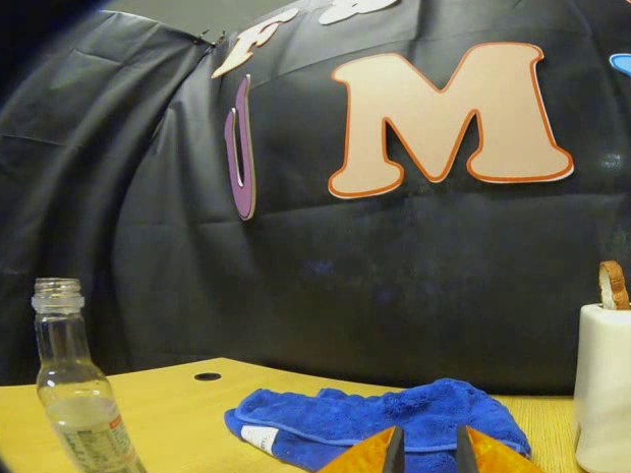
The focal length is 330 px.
1. what's the gap in depth from the spot at (460,139) to the spot at (343,101)
A rough figure will do. Tell me briefly.
About 6 in further away.
2. Depth-wise, the spot at (496,289) or the spot at (380,314): which comes first? Answer in a sentence.
The spot at (496,289) is nearer.
3. Is the separation between the spot at (433,156) and the camera under 7 in? Answer yes or no.
no
4. What's the depth of the spot at (475,470) in this frame? A rough figure will do. Answer in a sentence.
It's about 3 in away.
5. Would you say the spot at (530,115) sits under 6 in away from the camera? Answer yes or no.
no
